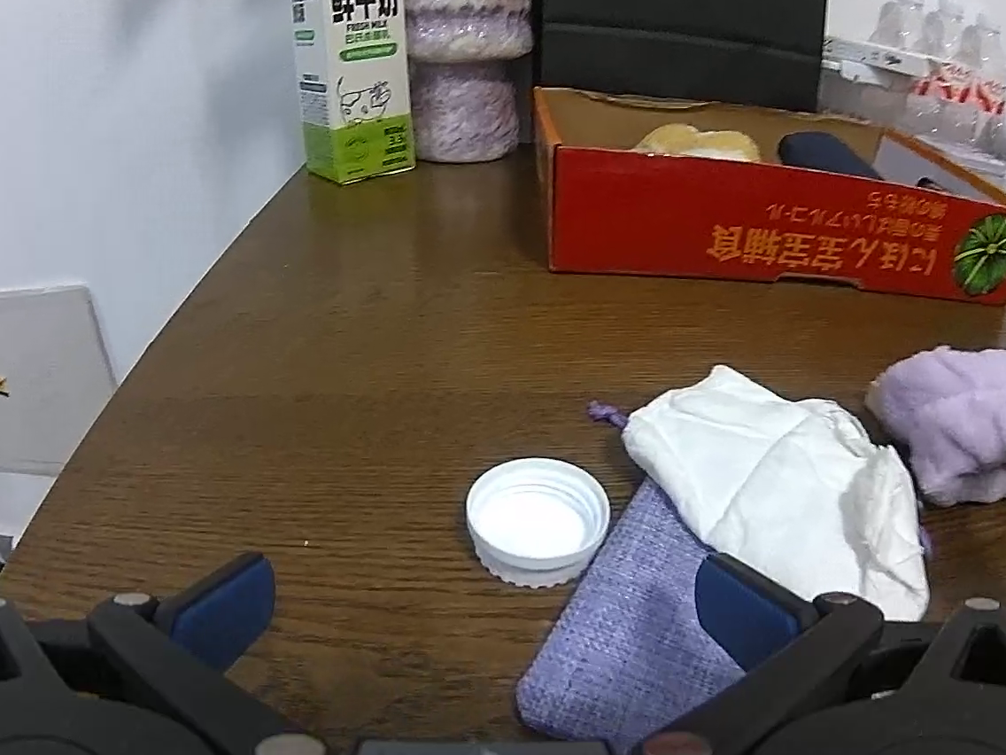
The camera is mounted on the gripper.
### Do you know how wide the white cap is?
Maybe 4.1 centimetres.

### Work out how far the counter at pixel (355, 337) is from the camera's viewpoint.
It's about 30.6 centimetres away.

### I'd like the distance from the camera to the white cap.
Somewhere near 19.1 centimetres.

